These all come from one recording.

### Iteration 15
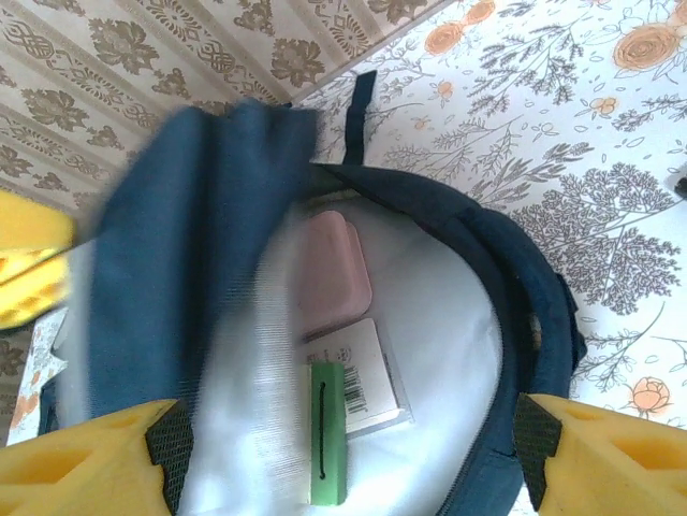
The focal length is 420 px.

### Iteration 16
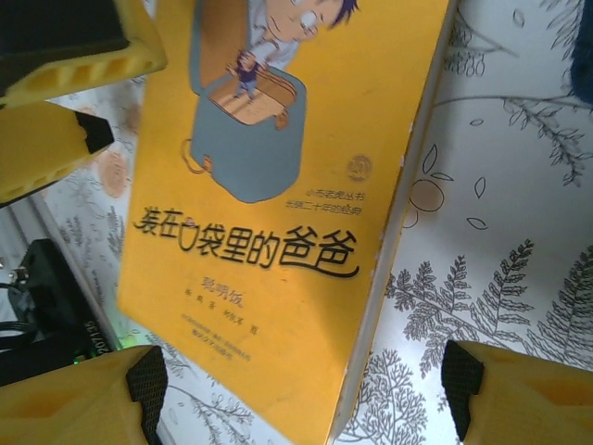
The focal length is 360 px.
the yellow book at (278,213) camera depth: 14 centimetres
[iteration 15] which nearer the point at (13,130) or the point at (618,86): The point at (618,86)
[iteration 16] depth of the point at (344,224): 13 centimetres
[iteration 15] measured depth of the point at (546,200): 31 centimetres
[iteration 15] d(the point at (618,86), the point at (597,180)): 8 centimetres
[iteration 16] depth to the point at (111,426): 7 centimetres
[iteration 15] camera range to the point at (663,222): 26 centimetres
